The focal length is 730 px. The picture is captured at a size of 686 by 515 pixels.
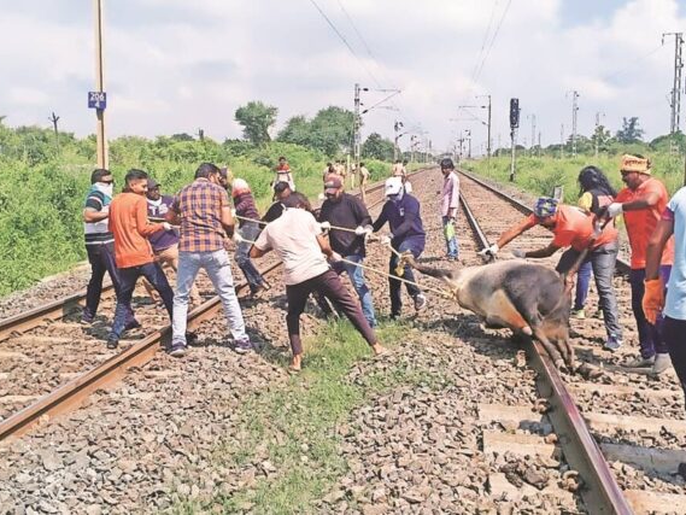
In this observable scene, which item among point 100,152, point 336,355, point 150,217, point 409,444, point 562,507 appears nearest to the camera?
point 562,507

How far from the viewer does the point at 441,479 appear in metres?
4.57

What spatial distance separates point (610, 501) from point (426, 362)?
9.46ft

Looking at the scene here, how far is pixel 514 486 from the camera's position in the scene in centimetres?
449

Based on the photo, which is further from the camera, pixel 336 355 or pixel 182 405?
pixel 336 355

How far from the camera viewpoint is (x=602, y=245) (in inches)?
288

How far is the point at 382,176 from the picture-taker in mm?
63042

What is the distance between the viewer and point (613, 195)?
7615 millimetres

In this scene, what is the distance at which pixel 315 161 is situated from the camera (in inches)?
2308

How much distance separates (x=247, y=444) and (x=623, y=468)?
248cm

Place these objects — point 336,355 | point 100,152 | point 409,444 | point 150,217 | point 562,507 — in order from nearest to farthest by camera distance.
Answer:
point 562,507 → point 409,444 → point 336,355 → point 150,217 → point 100,152

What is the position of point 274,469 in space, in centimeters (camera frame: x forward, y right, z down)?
(479, -45, 139)

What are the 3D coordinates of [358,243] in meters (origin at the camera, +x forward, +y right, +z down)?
(7.97, 0.17, -0.16)

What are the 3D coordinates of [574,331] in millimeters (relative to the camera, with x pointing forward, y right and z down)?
(8001, 2483, 790)

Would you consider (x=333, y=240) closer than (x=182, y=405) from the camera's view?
No

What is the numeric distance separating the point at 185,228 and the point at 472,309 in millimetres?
2970

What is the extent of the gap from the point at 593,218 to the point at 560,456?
9.68 feet

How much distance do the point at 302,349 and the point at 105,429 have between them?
2.29m

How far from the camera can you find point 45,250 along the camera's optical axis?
47.1 ft

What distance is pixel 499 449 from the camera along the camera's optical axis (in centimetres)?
500

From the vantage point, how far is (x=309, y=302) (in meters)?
9.47

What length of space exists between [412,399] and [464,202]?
2162 cm

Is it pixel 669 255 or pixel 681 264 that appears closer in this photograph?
pixel 681 264
